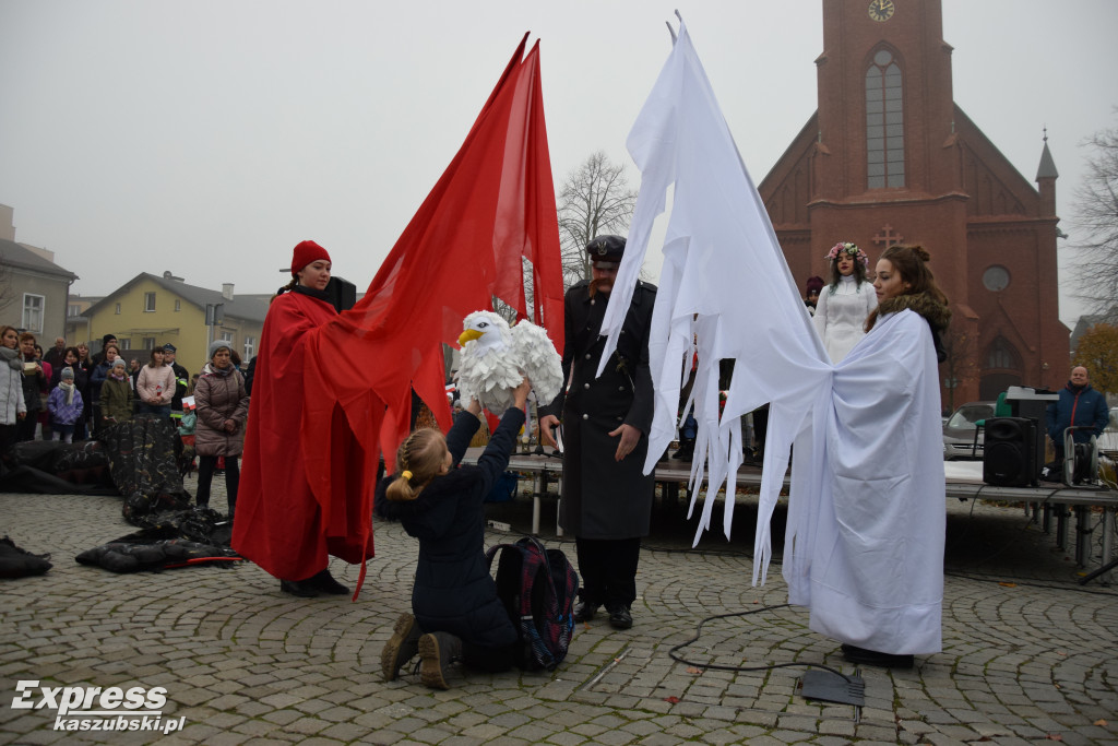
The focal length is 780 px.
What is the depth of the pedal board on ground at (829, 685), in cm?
334.4
